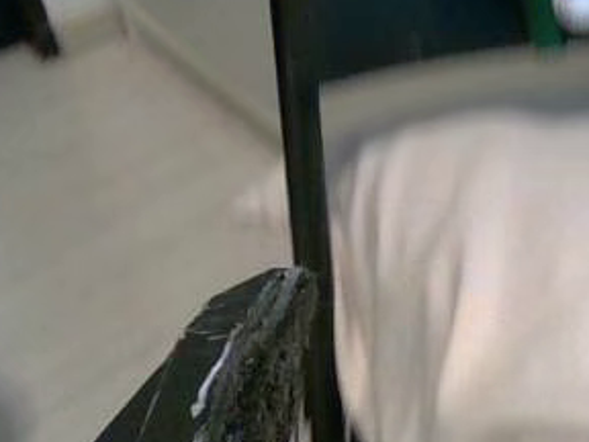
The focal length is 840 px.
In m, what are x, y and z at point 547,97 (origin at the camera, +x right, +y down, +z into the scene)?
(0.139, -0.067, 0.442)

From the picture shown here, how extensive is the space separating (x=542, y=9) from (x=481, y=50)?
42 millimetres

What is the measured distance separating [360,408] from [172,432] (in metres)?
0.359

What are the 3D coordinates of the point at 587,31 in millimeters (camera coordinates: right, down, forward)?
(134, -86, 361)

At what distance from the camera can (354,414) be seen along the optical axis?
0.434m

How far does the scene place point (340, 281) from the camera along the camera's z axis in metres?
0.448

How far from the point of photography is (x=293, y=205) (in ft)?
1.446

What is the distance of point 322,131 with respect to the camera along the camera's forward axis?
17.02 inches

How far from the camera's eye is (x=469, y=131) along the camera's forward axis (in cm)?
42.6

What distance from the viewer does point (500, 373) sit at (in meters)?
0.312

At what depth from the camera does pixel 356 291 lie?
1.410 feet

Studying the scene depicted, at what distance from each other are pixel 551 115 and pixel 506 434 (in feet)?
0.629

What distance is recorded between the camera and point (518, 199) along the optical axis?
368 millimetres

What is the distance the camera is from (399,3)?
0.384 metres

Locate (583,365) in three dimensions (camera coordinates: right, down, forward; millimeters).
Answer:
(103, 52, 290)
